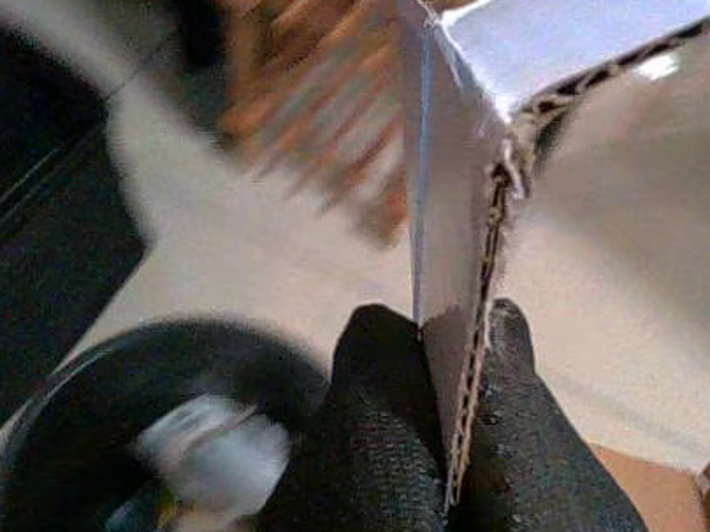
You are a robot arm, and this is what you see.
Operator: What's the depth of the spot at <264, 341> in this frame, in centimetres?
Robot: 48
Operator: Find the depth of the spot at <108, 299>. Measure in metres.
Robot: 0.72
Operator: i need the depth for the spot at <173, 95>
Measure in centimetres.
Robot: 86
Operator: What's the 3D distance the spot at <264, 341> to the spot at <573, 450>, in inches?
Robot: 17
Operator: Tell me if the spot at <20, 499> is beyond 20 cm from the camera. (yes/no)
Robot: Yes
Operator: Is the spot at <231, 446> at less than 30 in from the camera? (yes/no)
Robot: Yes
